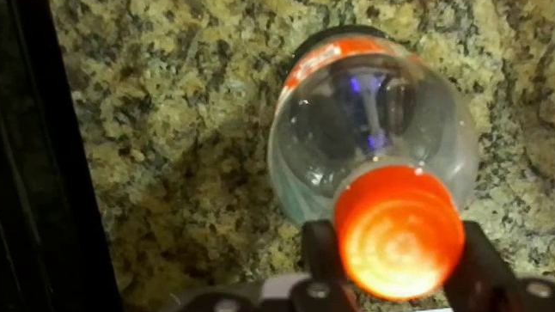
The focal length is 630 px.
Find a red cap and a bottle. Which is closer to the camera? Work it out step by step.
Red cap: pixel (399, 223), depth ≈ 15.3 cm
Bottle: pixel (371, 143), depth ≈ 19.1 cm
Depths: 15.3 < 19.1
Closer: red cap
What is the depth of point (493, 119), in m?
0.359
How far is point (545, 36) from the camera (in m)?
0.342
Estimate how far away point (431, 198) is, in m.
0.155
